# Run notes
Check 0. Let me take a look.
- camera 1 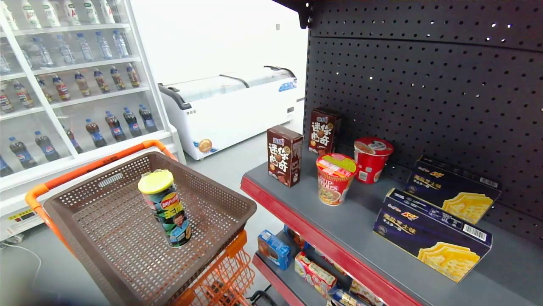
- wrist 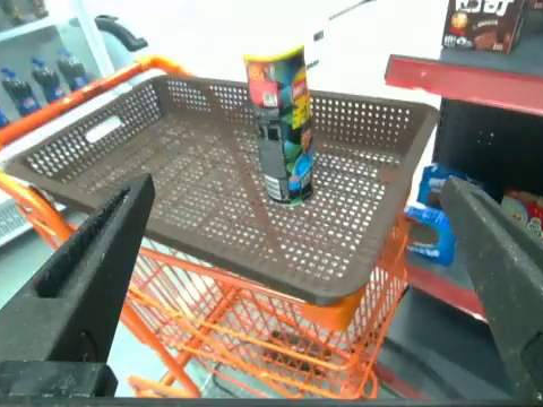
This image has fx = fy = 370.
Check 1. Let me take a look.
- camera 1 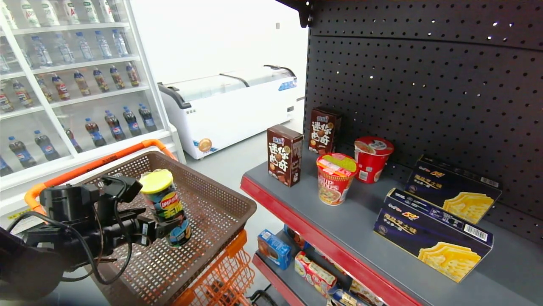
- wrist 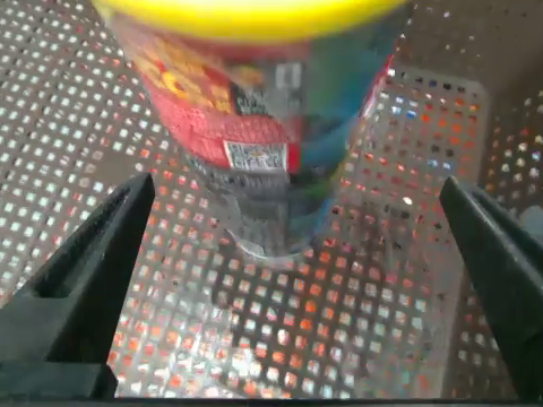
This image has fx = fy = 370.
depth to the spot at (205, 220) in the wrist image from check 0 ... 19.5 in.
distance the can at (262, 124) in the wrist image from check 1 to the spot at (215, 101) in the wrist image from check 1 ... 0.4 in.
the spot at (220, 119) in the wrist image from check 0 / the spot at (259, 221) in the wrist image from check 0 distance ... 10.2 in.
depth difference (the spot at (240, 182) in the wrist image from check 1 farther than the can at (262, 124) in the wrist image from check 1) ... 1.1 in.
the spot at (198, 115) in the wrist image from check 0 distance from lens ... 26.8 in.
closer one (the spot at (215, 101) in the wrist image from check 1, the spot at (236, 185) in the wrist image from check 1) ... The spot at (215, 101) in the wrist image from check 1.
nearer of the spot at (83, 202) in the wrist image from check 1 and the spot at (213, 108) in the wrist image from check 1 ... The spot at (213, 108) in the wrist image from check 1.
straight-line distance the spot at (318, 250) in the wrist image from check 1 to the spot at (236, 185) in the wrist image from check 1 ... 6.1 in.
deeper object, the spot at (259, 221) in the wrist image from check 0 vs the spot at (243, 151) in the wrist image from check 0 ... The spot at (243, 151) in the wrist image from check 0.
